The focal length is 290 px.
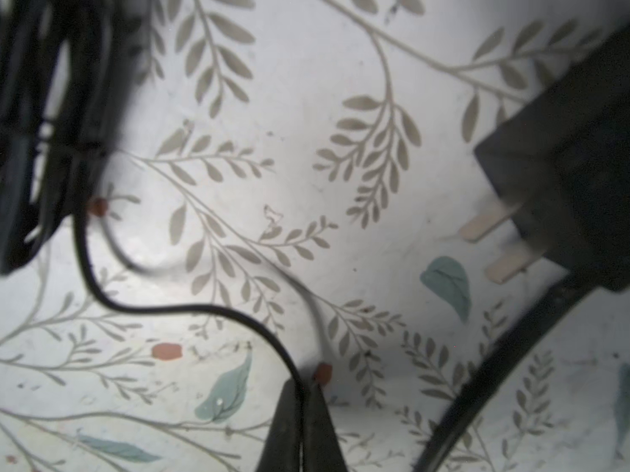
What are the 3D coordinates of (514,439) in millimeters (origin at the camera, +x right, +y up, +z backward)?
(73, -69, -108)

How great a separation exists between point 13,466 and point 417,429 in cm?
14.8

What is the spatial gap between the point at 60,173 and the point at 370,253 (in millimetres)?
80

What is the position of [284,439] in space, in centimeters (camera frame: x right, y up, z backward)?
(-0.7, -4.5, -6.7)

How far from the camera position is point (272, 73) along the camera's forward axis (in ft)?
0.219

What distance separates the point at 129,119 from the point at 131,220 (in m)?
0.025

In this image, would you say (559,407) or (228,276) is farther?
(559,407)

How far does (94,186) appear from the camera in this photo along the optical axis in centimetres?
7.2

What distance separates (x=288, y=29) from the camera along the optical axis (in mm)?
64

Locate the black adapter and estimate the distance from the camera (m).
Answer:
(615, 169), 0.052 m

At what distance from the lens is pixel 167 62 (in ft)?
0.213

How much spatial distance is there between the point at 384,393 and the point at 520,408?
0.160 feet

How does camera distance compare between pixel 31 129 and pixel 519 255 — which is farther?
pixel 519 255

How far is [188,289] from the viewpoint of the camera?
83mm

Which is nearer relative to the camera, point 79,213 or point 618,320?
point 79,213

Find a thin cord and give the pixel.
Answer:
(174, 307)

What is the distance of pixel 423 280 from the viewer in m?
0.086

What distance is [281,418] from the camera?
74mm

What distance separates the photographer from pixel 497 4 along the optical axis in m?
0.065
